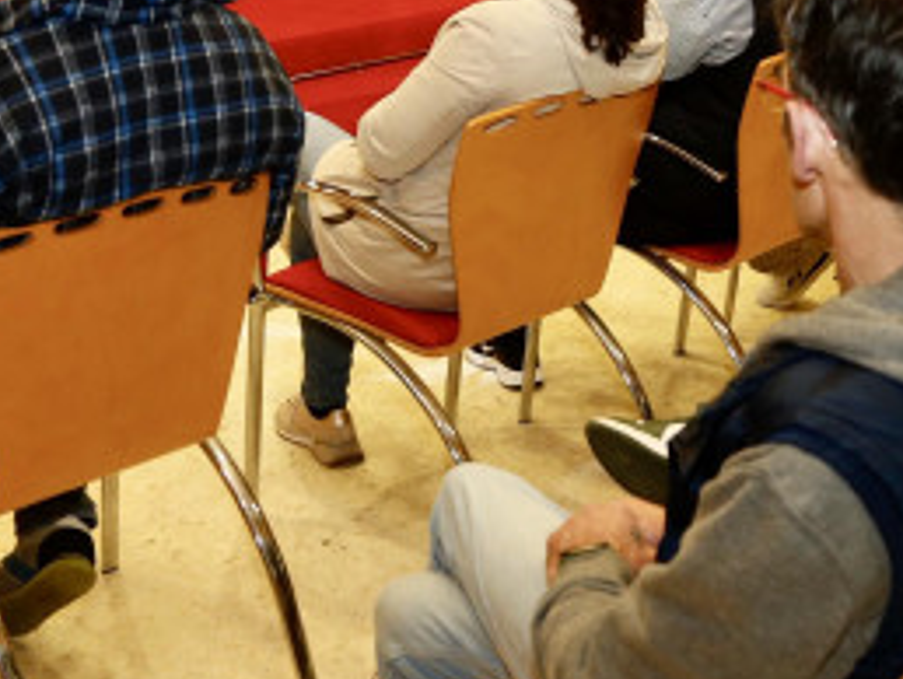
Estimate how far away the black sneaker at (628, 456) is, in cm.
169.9
